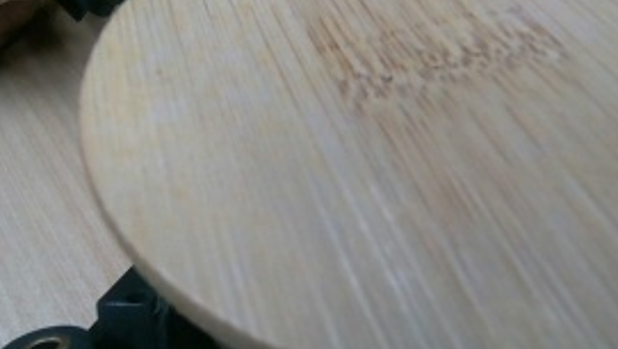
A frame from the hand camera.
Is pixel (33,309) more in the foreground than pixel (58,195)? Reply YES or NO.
YES
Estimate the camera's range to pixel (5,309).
Roughly 15.4 cm from the viewpoint.
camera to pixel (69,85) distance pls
Close to 22.1 cm.
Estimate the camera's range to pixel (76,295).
I'd say 15.5 cm.
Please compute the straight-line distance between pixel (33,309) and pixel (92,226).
Estimated: 3.1 cm.
